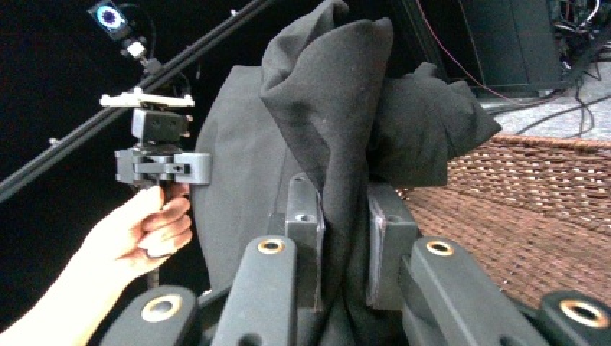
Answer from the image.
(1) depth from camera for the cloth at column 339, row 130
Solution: 8 centimetres
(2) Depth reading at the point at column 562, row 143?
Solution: 28 centimetres
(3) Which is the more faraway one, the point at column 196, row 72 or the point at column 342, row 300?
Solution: the point at column 196, row 72
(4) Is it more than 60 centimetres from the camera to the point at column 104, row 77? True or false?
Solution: true
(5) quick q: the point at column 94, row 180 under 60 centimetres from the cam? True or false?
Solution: false
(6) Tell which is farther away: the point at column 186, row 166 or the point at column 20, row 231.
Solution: the point at column 20, row 231
